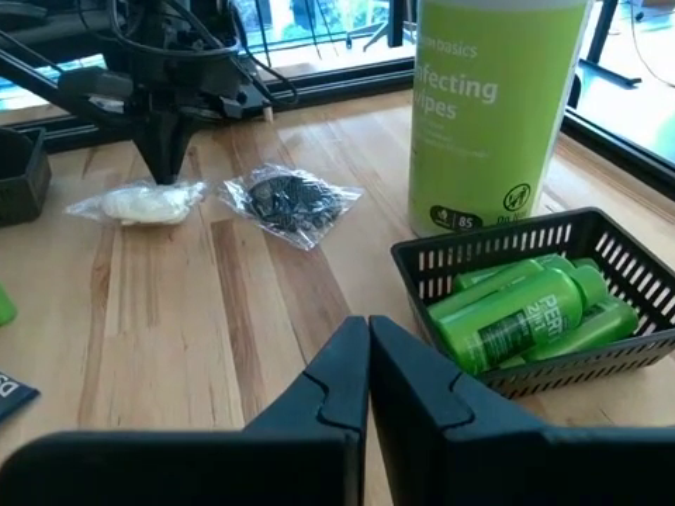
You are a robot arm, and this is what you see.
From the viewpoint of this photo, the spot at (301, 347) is 12.1 inches away.
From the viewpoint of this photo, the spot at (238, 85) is 16.7 inches away.
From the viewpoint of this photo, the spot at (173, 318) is 13.1 inches away.
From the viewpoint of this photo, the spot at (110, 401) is 11.1 inches away.
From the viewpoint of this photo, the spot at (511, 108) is 11.2 inches away.
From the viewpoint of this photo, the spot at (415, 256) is 12.0 inches away.
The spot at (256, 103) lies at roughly 22.7 inches from the camera.
